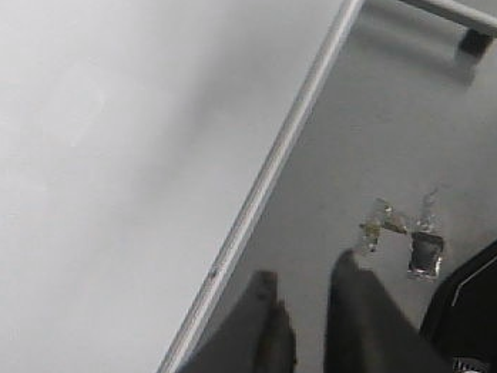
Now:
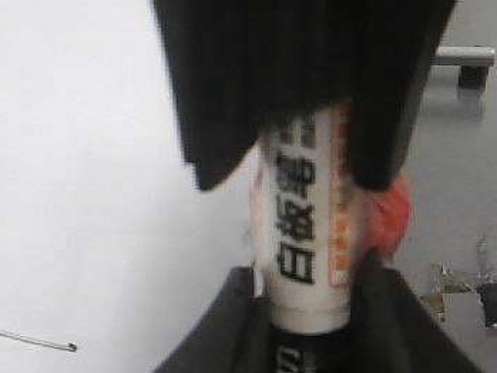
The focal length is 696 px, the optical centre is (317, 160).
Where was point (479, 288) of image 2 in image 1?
[414, 234]
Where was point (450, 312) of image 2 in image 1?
[382, 246]
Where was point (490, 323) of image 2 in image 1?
[414, 268]
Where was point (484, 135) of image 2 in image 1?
[466, 102]
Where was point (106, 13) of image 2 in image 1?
out of view
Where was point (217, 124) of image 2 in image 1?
moved
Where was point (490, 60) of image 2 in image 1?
out of view
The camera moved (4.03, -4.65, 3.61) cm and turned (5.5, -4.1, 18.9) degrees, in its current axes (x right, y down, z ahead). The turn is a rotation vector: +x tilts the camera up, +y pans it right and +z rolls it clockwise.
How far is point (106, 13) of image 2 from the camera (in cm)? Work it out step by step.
Match in image 1: out of view, so can't triangulate
Estimated depth ≈ 35.5 cm
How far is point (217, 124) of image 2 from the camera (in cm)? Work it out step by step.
Match in image 1: it moved, so can't triangulate
Estimated depth ≈ 10.1 cm
